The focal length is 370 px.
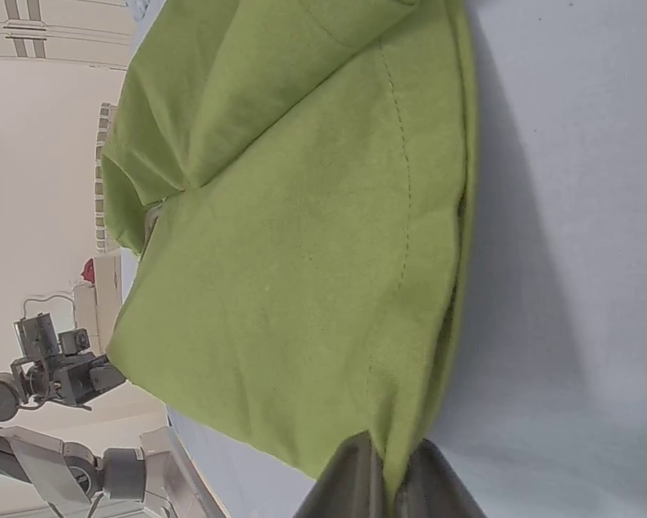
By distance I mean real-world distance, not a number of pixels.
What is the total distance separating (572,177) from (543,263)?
0.058ft

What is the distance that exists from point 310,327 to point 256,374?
0.051 m

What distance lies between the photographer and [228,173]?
0.623 ft

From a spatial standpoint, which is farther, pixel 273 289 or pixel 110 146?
pixel 110 146

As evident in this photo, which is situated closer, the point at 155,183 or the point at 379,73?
the point at 379,73

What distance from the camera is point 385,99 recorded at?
0.097m

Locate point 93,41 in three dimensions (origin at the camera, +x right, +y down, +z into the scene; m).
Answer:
(-1.354, -1.206, 1.792)

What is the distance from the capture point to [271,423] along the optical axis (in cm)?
15.8

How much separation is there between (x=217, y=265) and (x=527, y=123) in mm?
164

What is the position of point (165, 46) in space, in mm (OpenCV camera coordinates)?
(-93, -118, 189)

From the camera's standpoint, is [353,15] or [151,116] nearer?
[353,15]

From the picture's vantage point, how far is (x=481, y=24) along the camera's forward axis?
0.072 metres

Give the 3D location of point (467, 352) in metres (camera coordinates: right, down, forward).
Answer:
(0.033, 0.022, 0.081)

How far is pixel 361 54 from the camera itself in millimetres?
101

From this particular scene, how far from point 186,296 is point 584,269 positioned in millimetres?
216

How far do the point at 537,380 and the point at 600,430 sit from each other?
16 millimetres

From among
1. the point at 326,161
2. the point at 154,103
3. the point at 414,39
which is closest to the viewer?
the point at 414,39

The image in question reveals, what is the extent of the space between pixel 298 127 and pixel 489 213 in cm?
7.9

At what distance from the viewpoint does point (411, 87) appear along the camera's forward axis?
0.090m

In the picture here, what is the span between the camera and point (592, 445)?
56mm

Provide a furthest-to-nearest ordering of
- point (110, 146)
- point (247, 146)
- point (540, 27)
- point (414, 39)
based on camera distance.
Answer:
1. point (110, 146)
2. point (247, 146)
3. point (414, 39)
4. point (540, 27)

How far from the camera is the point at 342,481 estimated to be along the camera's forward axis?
7.0cm

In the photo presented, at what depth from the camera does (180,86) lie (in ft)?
0.646
